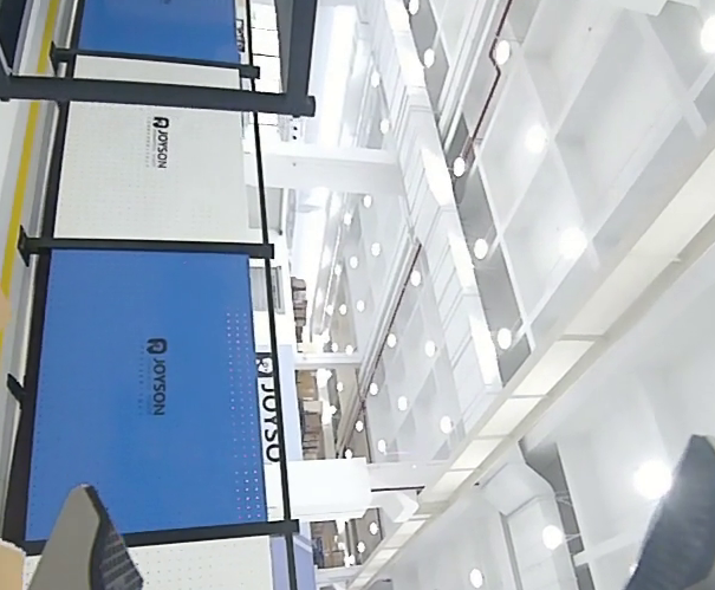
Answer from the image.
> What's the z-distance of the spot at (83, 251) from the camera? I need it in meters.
About 2.817 meters
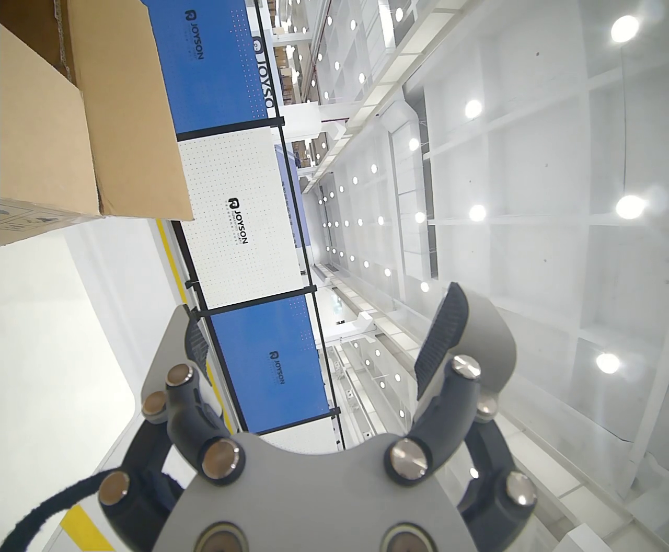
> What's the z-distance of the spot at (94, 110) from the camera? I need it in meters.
About 0.236 meters
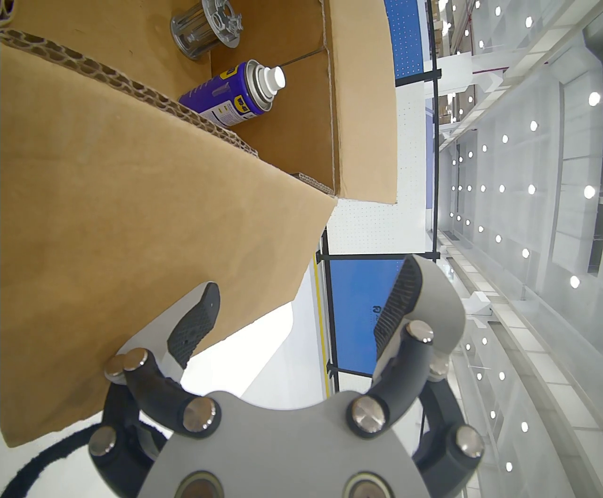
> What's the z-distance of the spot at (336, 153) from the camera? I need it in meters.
About 0.229 meters
